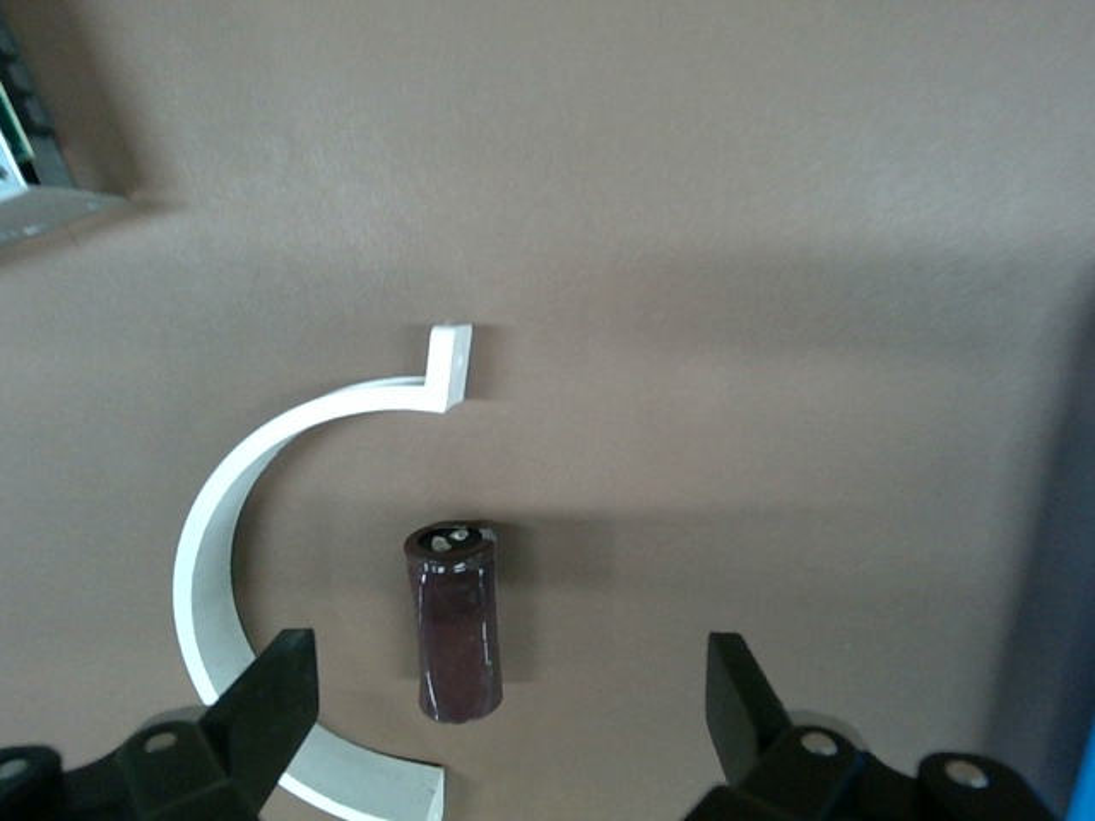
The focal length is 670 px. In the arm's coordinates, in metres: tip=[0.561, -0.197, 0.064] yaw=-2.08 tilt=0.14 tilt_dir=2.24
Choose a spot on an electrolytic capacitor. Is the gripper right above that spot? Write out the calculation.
Electrolytic capacitor: pixel (455, 625)
Where the gripper would land: (533, 552)
Gap right in the image ≈ -0.024 m
Gap up in the image ≈ -0.013 m
Image right, in the arm's axes = (cos(yaw), sin(yaw)) = (cos(-2.08), sin(-2.08)) = (-0.487, -0.873)
Image up, in the arm's axes = (-sin(yaw), cos(yaw)) = (0.873, -0.487)
Move = gap right × image right + gap up × image up = -0.024 × (-0.487, -0.873) + (-0.013) × (0.873, -0.487) = (0.000, 0.027) m
Target = tip + move = (0.561, -0.197) + (0.000, 0.027) = (0.561, -0.170) m
Length of the move = √(0.000² + 0.027²) = 0.027 m
Lined up (within 0.02 m)? 0.027 ≥ 0.02, so no
